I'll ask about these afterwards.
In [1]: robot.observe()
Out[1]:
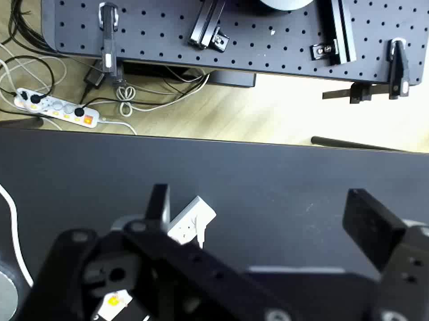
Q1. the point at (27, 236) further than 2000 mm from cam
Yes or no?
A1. no

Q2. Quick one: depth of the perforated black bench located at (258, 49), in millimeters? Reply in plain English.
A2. Somewhere near 660 mm.

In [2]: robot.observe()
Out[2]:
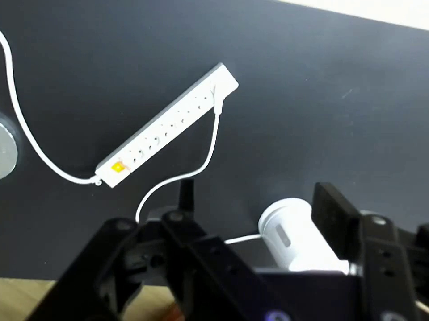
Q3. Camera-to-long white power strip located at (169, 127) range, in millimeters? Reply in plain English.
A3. Looks like 640 mm.

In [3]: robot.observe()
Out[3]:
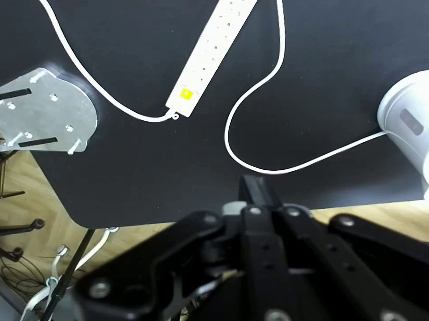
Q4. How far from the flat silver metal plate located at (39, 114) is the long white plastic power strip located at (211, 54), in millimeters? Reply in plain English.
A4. The distance is about 386 mm.

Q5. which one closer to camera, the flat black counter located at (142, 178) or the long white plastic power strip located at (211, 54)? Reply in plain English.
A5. The long white plastic power strip is closest.

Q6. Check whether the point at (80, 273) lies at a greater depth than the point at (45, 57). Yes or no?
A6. yes

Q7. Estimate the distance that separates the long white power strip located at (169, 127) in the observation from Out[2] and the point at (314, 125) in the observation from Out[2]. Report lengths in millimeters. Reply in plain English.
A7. That's roughly 307 mm.

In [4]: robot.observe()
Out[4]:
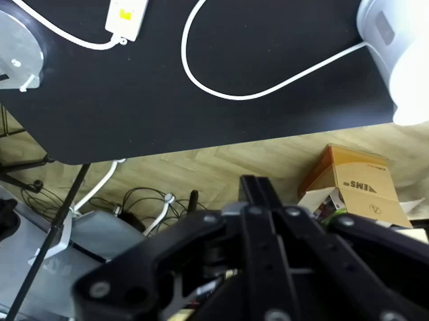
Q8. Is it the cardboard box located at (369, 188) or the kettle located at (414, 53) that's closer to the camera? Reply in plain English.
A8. It looks like the kettle is nearer.

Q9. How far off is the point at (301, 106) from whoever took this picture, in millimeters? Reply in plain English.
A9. Roughly 657 mm.

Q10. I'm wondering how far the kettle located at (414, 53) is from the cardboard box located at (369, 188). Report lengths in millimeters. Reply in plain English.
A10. About 1378 mm.

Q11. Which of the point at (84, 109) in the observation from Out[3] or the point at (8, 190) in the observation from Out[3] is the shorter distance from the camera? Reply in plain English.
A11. Pretty sure it's the point at (84, 109) in the observation from Out[3].

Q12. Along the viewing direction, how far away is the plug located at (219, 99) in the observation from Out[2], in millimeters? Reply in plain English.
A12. Depth: 621 mm.

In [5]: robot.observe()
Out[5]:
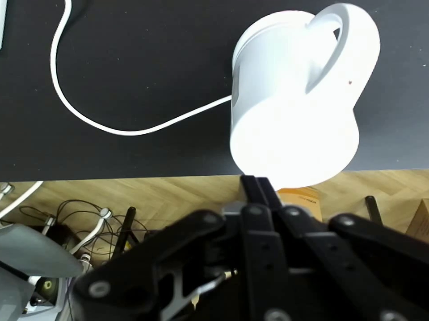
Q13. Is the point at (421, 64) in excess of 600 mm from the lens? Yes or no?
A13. no

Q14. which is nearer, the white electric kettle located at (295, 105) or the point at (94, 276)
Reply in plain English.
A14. The nearer one is the point at (94, 276).

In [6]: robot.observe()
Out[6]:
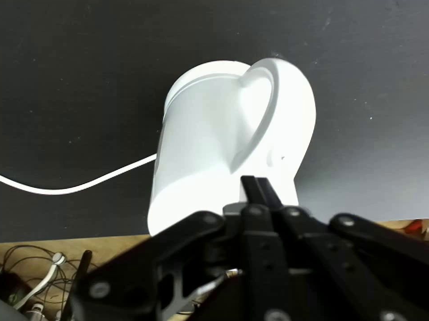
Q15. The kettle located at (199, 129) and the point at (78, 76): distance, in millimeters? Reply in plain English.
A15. ~190 mm

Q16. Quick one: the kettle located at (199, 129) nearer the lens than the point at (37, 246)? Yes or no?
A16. yes

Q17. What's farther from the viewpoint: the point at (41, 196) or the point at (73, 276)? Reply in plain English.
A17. The point at (73, 276), I'd say.

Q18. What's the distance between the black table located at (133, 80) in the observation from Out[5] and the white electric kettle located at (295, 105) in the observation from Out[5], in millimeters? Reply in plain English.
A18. I'd say 300 mm.

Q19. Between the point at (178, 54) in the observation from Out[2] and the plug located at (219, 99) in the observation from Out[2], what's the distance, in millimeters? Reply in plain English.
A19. About 114 mm apart.

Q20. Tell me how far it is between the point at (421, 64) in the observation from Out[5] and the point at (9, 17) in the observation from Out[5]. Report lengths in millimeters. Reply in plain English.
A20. 563 mm or so.

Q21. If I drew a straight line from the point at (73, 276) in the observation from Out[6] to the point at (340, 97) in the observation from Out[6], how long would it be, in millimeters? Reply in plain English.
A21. Approximately 2136 mm.

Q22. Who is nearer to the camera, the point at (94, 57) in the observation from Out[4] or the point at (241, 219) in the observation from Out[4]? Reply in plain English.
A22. The point at (241, 219) in the observation from Out[4], it seems.

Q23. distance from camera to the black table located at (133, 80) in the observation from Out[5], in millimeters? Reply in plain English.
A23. Looks like 506 mm.

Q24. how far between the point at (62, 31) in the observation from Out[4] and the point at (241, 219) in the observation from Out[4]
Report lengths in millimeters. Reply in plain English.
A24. My estimate is 592 mm.

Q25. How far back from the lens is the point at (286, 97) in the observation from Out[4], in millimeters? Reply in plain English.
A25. Approximately 645 mm.

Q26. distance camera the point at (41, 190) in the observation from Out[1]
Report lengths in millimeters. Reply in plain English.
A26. 650 mm or so.

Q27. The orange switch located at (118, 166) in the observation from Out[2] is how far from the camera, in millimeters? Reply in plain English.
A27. 647 mm or so.

